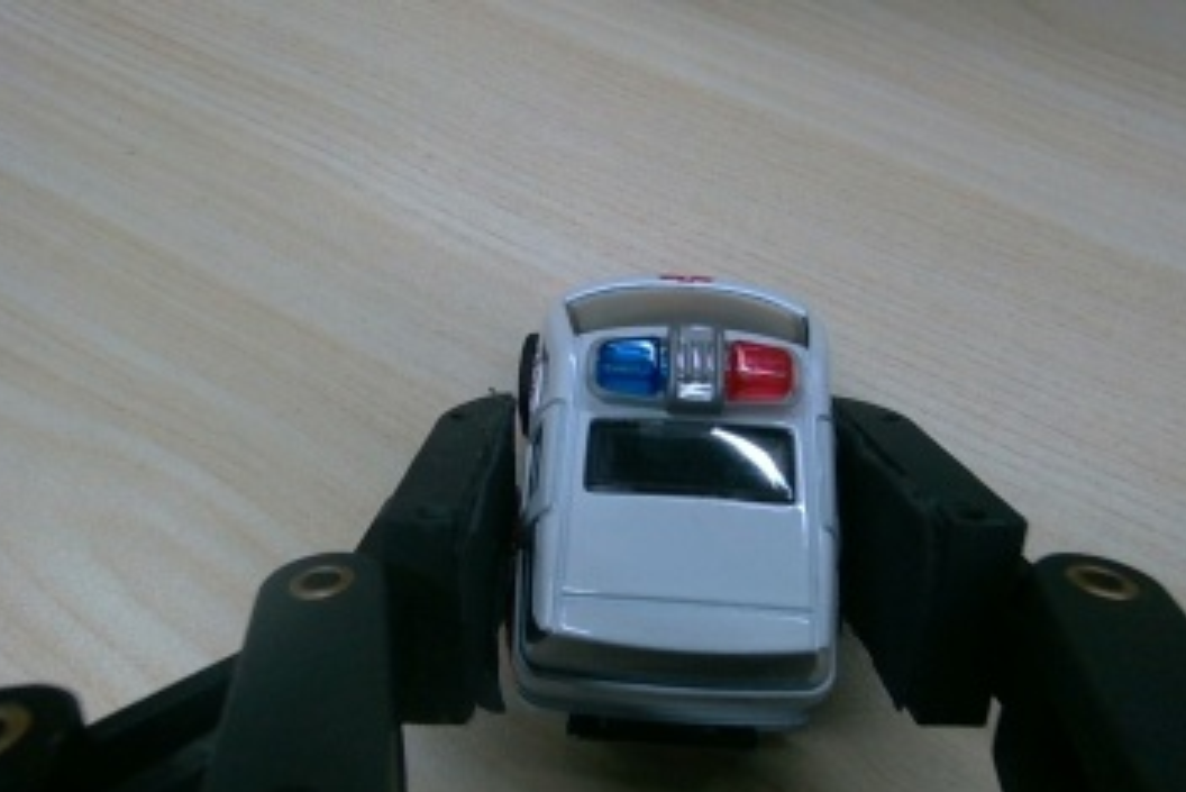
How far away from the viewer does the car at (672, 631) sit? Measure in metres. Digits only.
0.070

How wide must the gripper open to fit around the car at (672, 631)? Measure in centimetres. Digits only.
3.3

